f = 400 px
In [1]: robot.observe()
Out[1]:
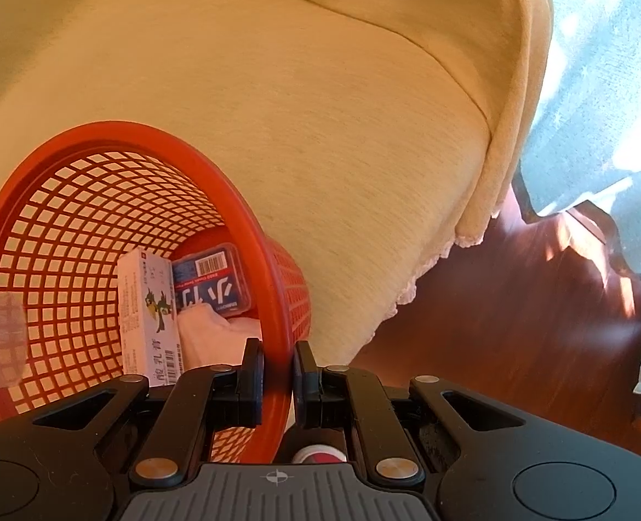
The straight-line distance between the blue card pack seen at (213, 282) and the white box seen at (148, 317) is 0.067 meters.
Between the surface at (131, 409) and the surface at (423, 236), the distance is 0.350 meters.
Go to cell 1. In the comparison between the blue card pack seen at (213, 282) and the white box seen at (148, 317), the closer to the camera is the white box.
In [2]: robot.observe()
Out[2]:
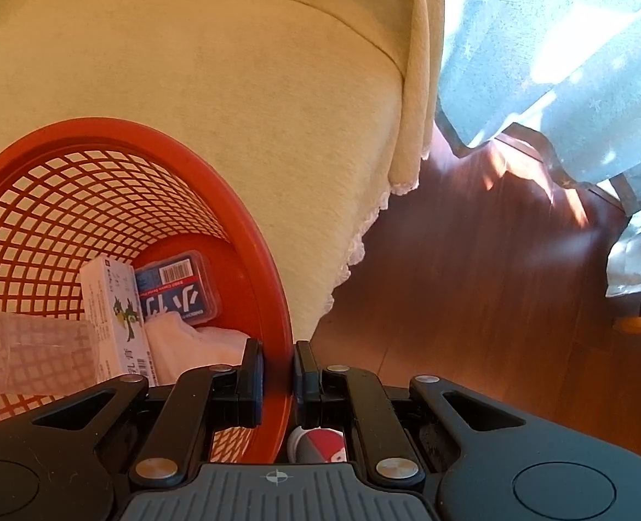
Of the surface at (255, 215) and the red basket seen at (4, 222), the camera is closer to the red basket seen at (4, 222).
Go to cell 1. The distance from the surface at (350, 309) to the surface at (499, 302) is 0.515 meters.
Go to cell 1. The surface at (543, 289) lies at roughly 0.768 meters from the camera.
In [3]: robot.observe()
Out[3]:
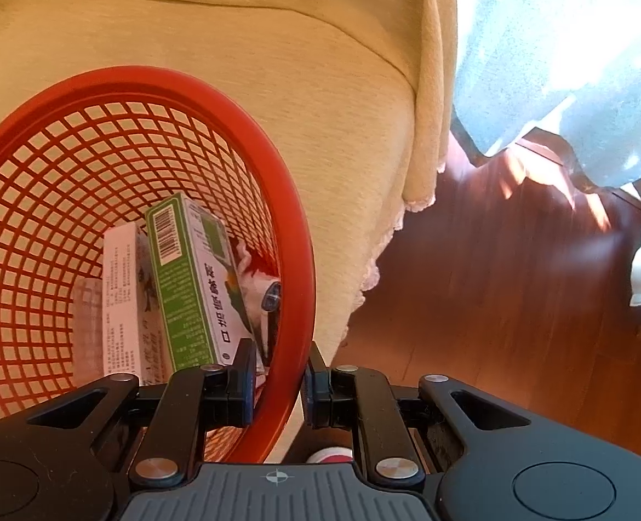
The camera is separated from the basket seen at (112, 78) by 0.134 meters.
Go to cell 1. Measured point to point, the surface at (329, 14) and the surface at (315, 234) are 0.282 meters apart.
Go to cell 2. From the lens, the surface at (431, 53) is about 0.422 meters away.
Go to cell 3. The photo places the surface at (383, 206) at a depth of 0.395 meters.
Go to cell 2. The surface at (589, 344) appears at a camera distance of 0.798 meters.
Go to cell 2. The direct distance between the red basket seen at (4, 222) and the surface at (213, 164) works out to 0.219 meters.
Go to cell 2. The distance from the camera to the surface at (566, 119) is 0.661 meters.
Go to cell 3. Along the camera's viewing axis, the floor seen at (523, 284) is 0.736 meters out.
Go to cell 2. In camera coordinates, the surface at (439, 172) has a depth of 0.814 meters.
